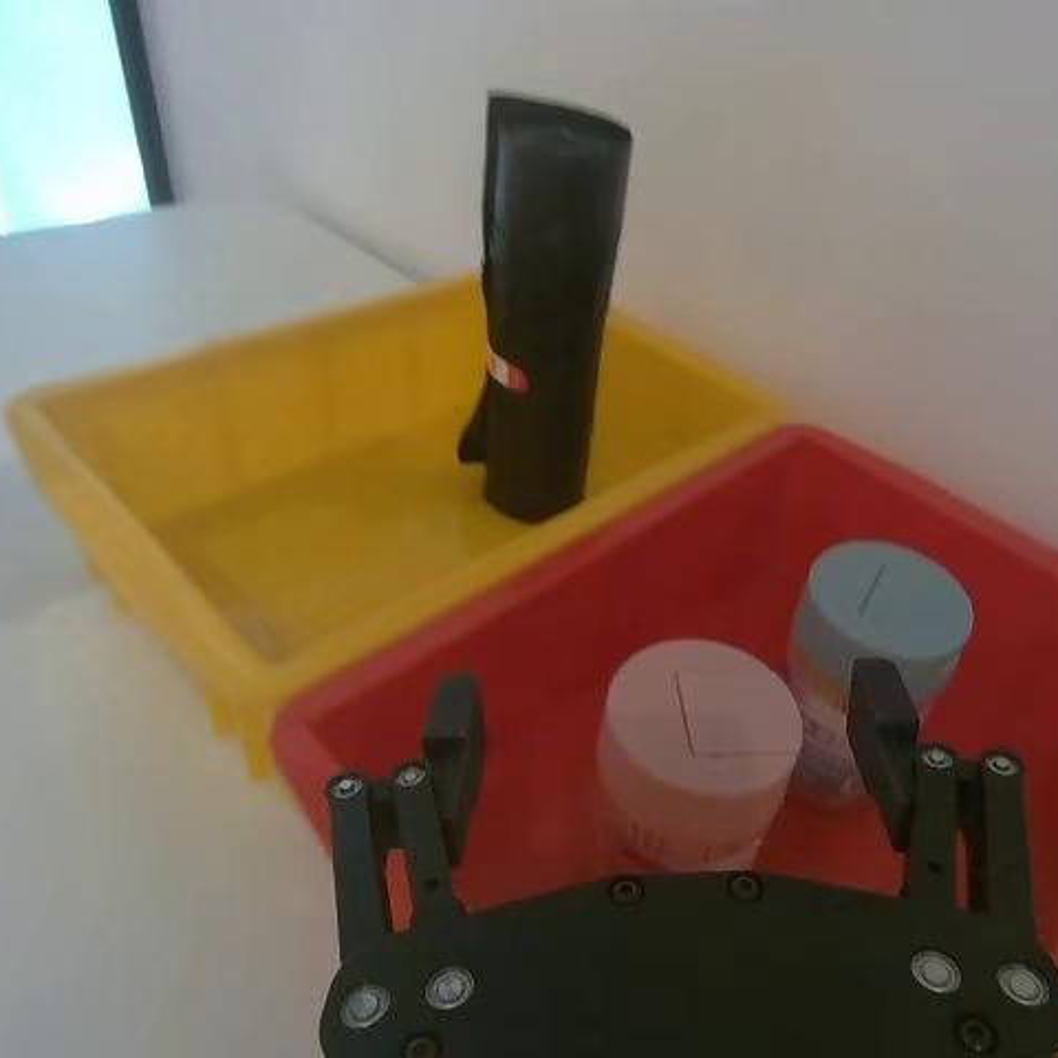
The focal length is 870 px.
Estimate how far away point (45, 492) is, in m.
0.282
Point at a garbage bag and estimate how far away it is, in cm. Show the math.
Pixel: (545, 309)
Opposite edges: (486, 306), (607, 316)
Size in the image = sqrt((607 - 486)**2 + (316 - 306)**2) = 121 px
True size ~ 4.5 cm
Depth = focal length * true size / size in the image = 870 * 4.5 / 121 = 32.4 cm
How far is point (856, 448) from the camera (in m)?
0.339
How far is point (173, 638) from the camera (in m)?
0.238
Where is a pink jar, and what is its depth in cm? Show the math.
Pixel: (695, 739)
Opposite edges: (600, 737), (790, 775)
Size in the image = sqrt((790 - 600)**2 + (775 - 737)**2) = 194 px
True size ~ 4.5 cm
Depth = focal length * true size / size in the image = 870 * 4.5 / 194 = 20.2 cm
